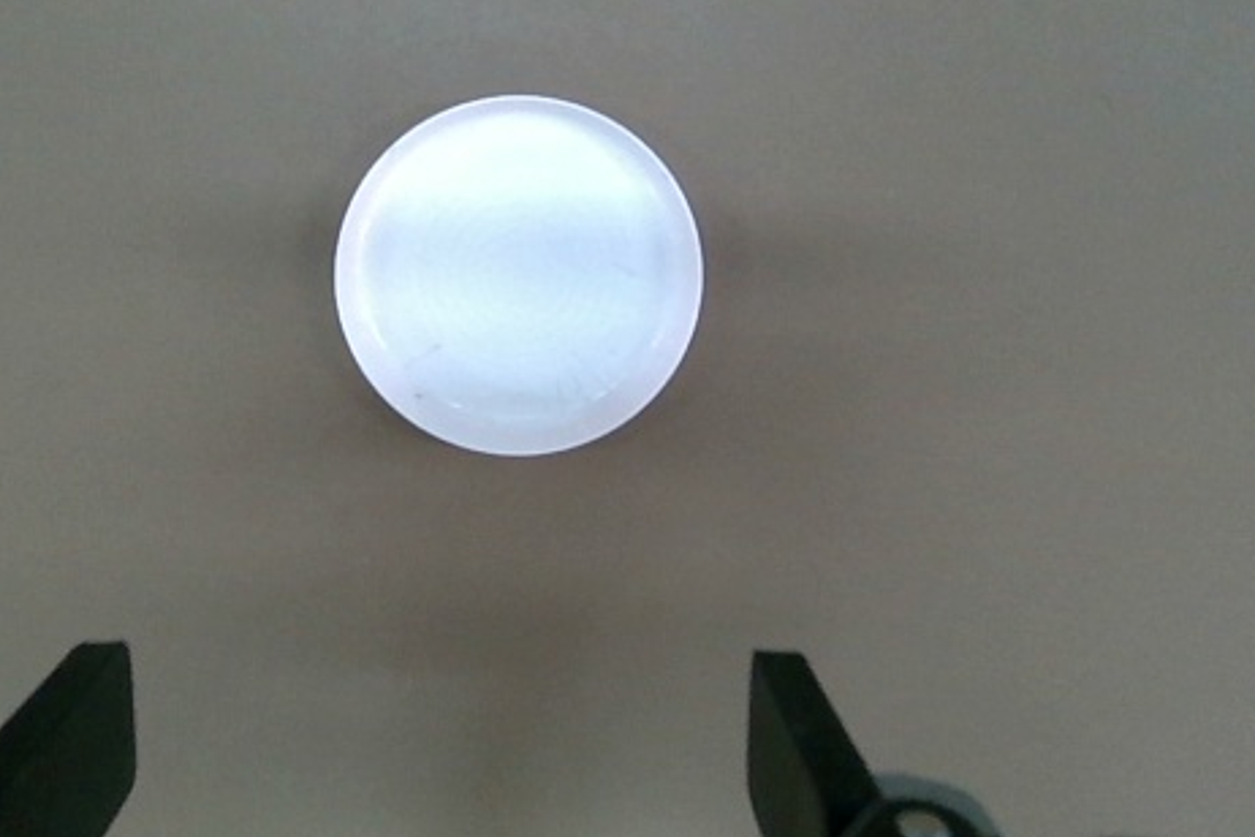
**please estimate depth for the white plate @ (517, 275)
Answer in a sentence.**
The range from the camera to the white plate @ (517, 275) is 53.4 cm.

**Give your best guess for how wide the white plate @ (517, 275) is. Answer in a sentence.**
The white plate @ (517, 275) has a width of 18.3 cm.

